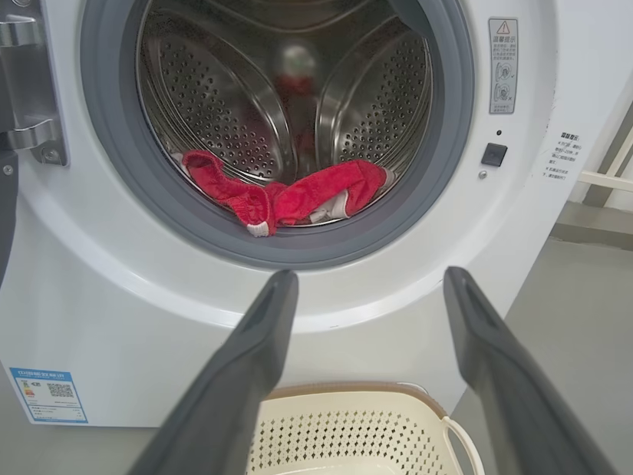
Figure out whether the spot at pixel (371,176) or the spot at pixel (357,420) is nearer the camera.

the spot at pixel (371,176)

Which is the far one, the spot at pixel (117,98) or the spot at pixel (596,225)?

the spot at pixel (596,225)

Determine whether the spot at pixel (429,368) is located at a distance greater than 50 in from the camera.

no

